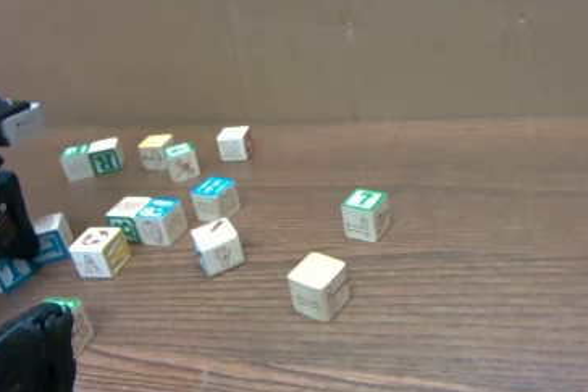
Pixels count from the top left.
Seen from the camera, does reaching the pretzel-marked block at pixel (99, 249) from its left put the hand between the pale cube at pixel (317, 279) and the pretzel-marked block at pixel (99, 249)?
=> no
A caption banner slides in from one edge of the photo. From which edge, top or bottom, must it come to cover the soccer-ball block at pixel (159, 218) before the pale cube at pixel (317, 279)?
=> top
If the image were mistakenly rotated a full 360 degrees, which side of centre would the soccer-ball block at pixel (159, 218) land on, left or right?
=> left
For a narrow frame that holds only half the photo, left or right, which half should go in so the soccer-ball block at pixel (159, 218) is included?
=> left
Which vertical edge of the frame is the closest one to the pretzel-marked block at pixel (99, 249), left or right?
=> left
If the photo is revealed on screen with an upward wipe, which of the pale cube at pixel (317, 279) or the soccer-ball block at pixel (159, 218) shows up first?
=> the pale cube
